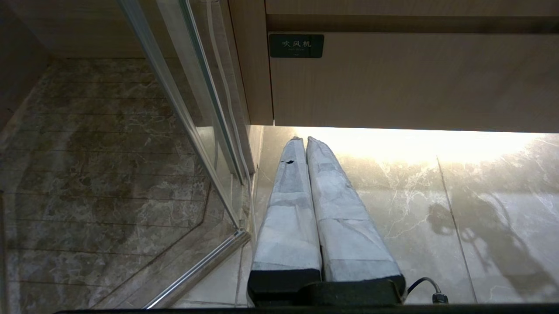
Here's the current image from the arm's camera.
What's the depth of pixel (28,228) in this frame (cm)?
about 75.5 centimeters
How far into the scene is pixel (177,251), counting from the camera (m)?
about 0.716 meters
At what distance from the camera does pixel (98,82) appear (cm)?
about 104.0 centimeters
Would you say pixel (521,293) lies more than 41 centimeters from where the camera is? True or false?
true
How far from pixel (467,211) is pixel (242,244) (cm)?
about 61.8 centimeters
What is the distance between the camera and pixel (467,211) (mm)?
about 781 millimeters
